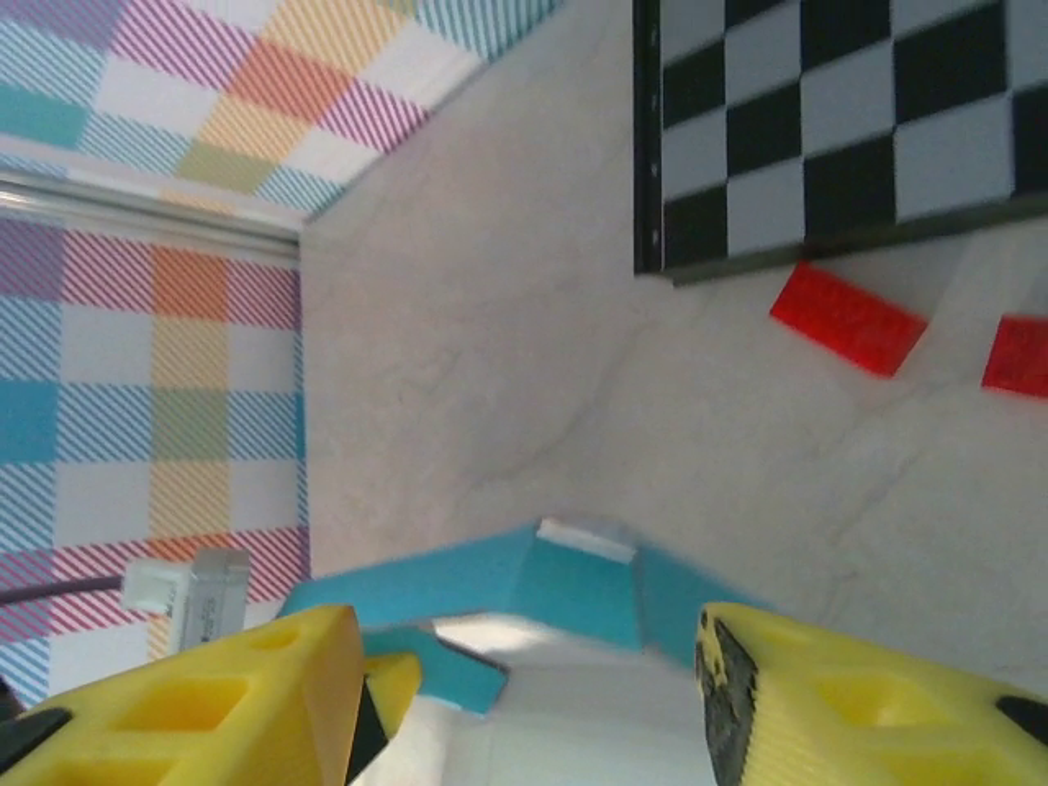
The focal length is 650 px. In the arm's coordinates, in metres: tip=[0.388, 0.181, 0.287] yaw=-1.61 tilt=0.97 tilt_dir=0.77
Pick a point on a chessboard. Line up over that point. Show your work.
Chessboard: at (827, 126)
Spot straight below the gripper: (984, 533)
Error right in the picture ≈ -0.031 m
Error up in the picture ≈ 0.186 m
Picture right, in the arm's axes = (cos(yaw), sin(yaw)) = (cos(-1.61), sin(-1.61)) = (-0.039, -0.999)
Picture up, in the arm's axes = (-sin(yaw), cos(yaw)) = (0.999, -0.039)
Move = error right * picture right + error up * picture up = -0.031 * (-0.039, -0.999) + 0.186 * (0.999, -0.039) = (0.187, 0.024) m
Goal = tip + move = (0.388, 0.181) + (0.187, 0.024) = (0.575, 0.205) m
Distance to move = sqrt(0.187^2 + 0.024^2) = 0.189 m
Already lined up (within 0.02 m)? 0.189 >= 0.02, so no
